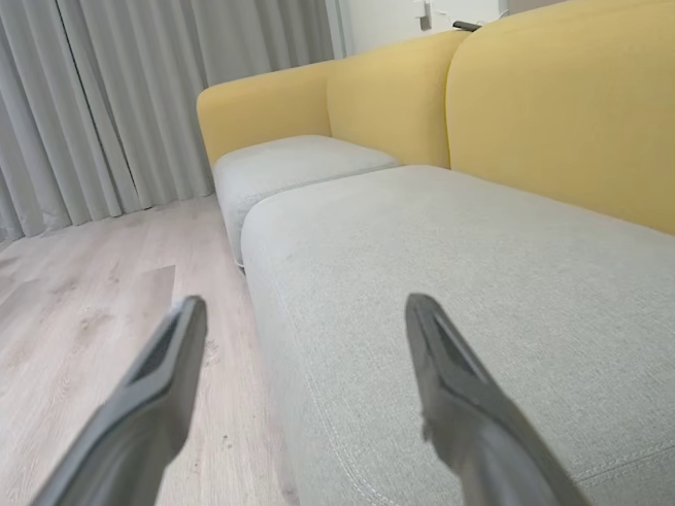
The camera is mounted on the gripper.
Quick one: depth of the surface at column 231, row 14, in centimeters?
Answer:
about 306.6 cm
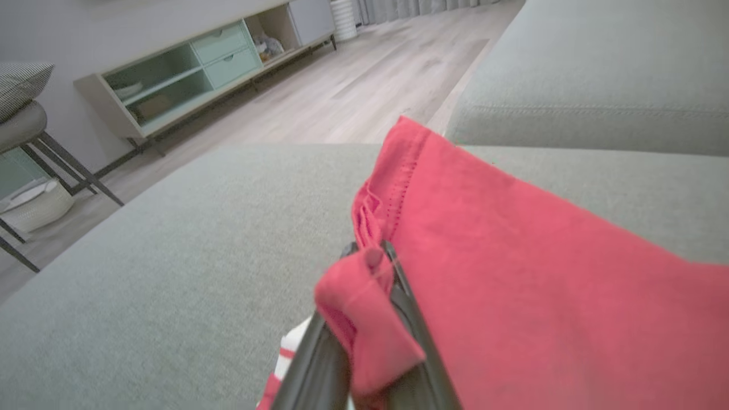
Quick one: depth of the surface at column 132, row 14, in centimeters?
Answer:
about 161.5 cm
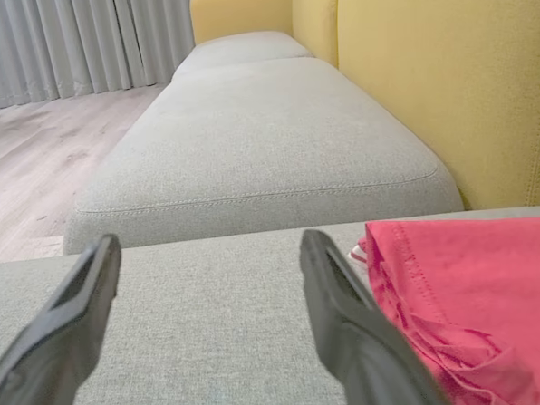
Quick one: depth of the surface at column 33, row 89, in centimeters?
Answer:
about 347.8 cm
